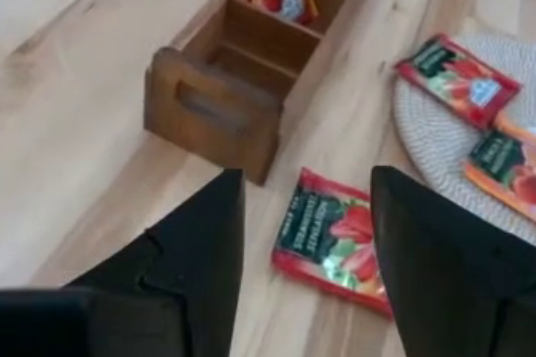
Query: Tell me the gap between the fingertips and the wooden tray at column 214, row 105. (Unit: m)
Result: Something like 0.158 m.
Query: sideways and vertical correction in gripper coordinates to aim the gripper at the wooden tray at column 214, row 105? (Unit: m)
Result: It's 0.036 m to the left and 0.034 m down in the gripper's frame.
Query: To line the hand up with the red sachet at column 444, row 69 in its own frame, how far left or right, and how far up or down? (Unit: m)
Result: To line the gripper up with the red sachet at column 444, row 69 in its own frame, it should move 0.115 m to the right and 0.044 m down.
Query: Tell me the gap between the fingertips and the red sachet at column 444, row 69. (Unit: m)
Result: Something like 0.282 m.
